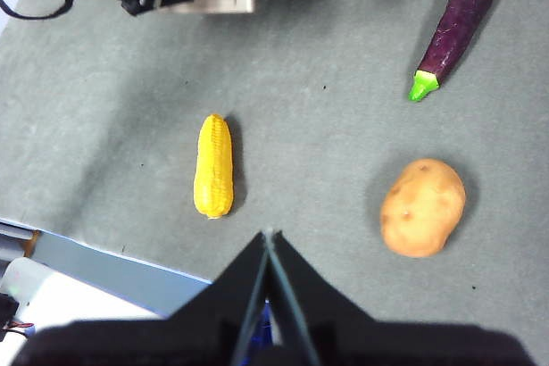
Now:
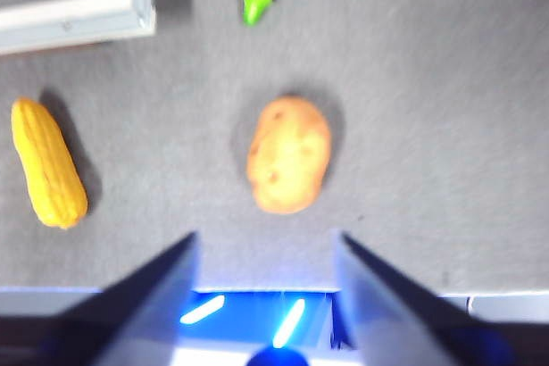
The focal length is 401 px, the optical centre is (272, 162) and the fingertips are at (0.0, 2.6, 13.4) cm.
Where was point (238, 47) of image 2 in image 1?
[396, 117]
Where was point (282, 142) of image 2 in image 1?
[423, 189]
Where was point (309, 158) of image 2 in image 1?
[444, 209]
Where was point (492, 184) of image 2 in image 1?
out of view
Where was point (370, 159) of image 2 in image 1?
[496, 236]
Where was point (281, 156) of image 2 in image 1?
[419, 200]
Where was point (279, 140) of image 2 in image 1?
[421, 187]
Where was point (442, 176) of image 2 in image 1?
out of view
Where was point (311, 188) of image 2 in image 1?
[439, 237]
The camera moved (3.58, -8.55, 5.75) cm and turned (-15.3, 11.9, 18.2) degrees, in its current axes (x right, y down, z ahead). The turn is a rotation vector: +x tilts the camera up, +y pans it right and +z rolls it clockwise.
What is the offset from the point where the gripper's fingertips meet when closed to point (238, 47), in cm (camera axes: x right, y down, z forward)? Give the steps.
In image 1: (396, 117)
Lens distortion: small
Without the rotation = (396, 117) rotated by (15.3, -11.9, -18.2) degrees = (278, -18)
Disparity in y = -18 - 47 = -65 px
Pixels from centre = -18 - 162 = -180 px
Depth = (focal length * move down - pixels from centre * move ahead) / disparity = (401 * (-8.55) - (-180) * 5.75) / (-65) = (-3428.55 - (-1035)) / (-65) = -2393.55 / (-65) = 36.8 cm
Right of the camera = (x - centre x) * depth / focal length = (238 - 272) * 36.8 / 401 = -3.1 cm
Down from the camera = (y - centre y) * depth / focal length = (47 - 162) * 36.8 / 401 = -10.6 cm
Offset = (right, down, depth) - fingertips = (-3.1, -10.6, 36.8) - (0.0, 2.6, 13.4) = (-3.1, -13.2, 23.4) cm
Between the fingers? no
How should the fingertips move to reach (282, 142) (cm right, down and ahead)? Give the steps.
In image 1: (423, 189)
Lens distortion: small
Without the rotation = (423, 189) rotated by (15.3, -11.9, -18.2) degrees = (322, 49)
Disparity in y = 49 - 142 = -93 px
Pixels from centre = 49 - 162 = -113 px
Depth = (focal length * move down - pixels from centre * move ahead) / disparity = (401 * (-8.55) - (-113) * 5.75) / (-93) = (-3428.55 - (-649.75)) / (-93) = -2778.8 / (-93) = 29.9 cm
Right of the camera = (x - centre x) * depth / focal length = (282 - 272) * 29.9 / 401 = 0.7 cm
Down from the camera = (y - centre y) * depth / focal length = (142 - 162) * 29.9 / 401 = -1.5 cm
Offset = (right, down, depth) - fingertips = (0.7, -1.5, 29.9) - (0.0, 2.6, 13.4) = (0.7, -4.1, 16.5) cm
Between the fingers? no
